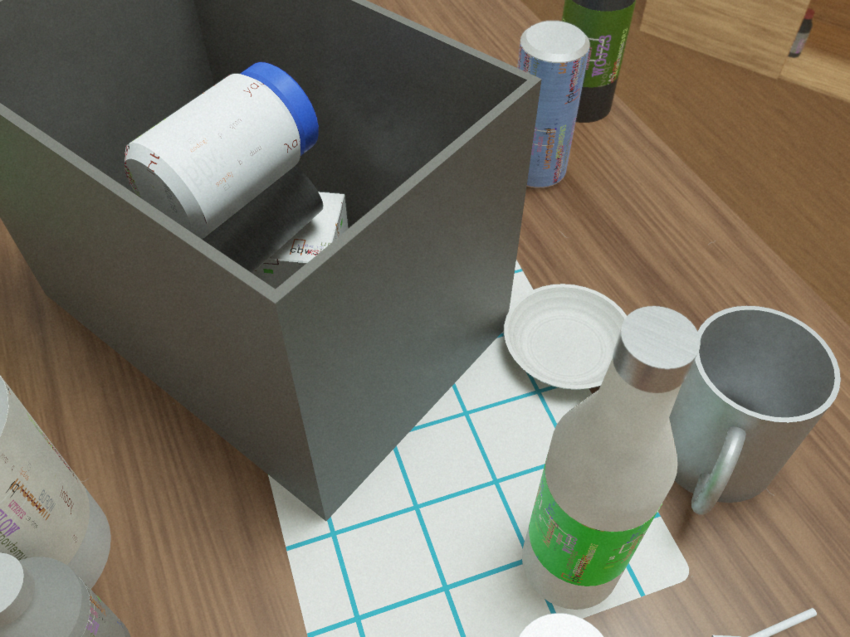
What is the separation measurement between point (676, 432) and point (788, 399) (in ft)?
0.258

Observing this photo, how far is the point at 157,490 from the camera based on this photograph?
512 millimetres

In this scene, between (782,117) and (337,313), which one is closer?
(337,313)

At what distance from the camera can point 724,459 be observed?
1.419ft

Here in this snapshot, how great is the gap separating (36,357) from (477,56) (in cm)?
38.7

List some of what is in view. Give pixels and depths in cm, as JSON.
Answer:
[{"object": "bottle", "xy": [610, 464], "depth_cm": 34.4}, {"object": "bowl", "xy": [564, 334], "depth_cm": 58.6}]

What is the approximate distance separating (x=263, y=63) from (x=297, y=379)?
0.635ft

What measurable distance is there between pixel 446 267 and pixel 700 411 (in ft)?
0.561

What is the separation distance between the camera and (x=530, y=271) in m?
0.631

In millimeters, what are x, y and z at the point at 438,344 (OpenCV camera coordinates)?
(9, 17, 500)

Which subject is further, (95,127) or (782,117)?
(782,117)

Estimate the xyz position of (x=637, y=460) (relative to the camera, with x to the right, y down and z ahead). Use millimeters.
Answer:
(92, 62, 340)

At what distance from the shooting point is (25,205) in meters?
0.483

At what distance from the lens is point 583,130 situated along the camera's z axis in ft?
2.428

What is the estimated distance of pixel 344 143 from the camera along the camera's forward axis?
0.570 metres

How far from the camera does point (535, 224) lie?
2.177ft

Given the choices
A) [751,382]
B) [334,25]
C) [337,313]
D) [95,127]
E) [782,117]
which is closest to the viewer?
[337,313]

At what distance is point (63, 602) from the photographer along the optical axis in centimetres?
37.4
